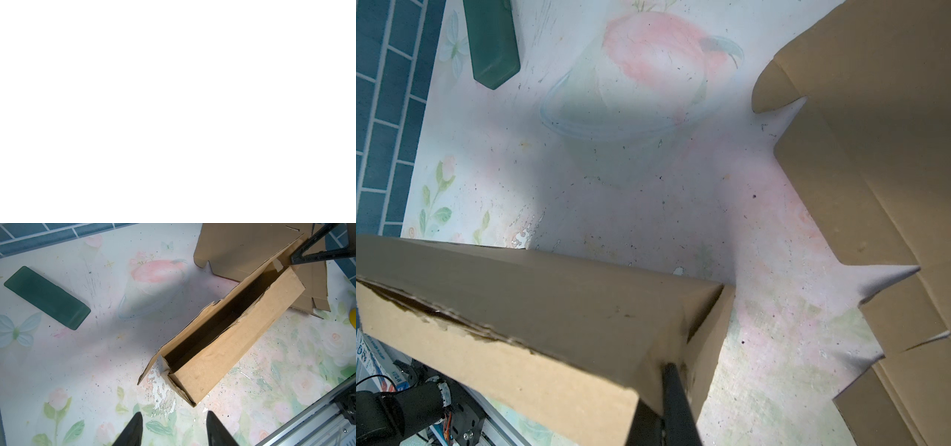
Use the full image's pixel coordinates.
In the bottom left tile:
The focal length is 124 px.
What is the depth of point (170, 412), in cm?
30.4
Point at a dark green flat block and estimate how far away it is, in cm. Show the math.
Position in the image: (48, 298)
Opposite edges: (40, 309), (55, 285)
Apparent size = √((55 − 40)² + (309 − 285)²) = 28 px
Real size ≈ 6.8 cm
Depth = focal length × real size / apparent size = 124 × 6.8 / 28 = 30.1 cm
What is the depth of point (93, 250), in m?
0.386
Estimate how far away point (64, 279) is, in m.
0.356
